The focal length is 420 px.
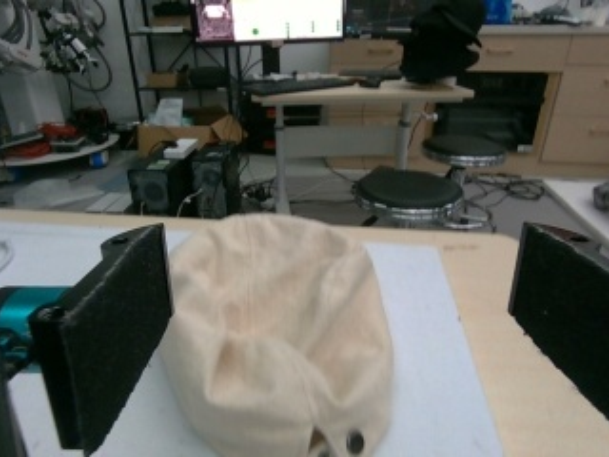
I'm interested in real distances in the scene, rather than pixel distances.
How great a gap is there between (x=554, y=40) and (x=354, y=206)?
1485 mm

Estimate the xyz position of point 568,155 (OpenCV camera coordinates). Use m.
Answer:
(1.636, -0.456, 2.581)

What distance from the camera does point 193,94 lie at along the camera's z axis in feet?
10.494

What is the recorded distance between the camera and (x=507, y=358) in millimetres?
330

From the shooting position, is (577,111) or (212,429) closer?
(212,429)

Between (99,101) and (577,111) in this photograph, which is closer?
(577,111)

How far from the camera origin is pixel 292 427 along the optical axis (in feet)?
0.698

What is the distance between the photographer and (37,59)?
2.553m

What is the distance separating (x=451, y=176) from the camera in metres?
1.617

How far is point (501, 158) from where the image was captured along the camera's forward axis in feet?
5.124

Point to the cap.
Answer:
(275,330)

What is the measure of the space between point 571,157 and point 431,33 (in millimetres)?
1675

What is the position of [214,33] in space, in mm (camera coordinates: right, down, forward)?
(-374, -806, 1694)

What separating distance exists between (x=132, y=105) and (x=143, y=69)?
30.9 cm

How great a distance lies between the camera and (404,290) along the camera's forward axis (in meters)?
0.386

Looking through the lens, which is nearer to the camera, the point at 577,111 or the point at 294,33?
the point at 294,33

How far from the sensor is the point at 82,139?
9.212ft

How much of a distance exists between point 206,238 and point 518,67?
2.635m
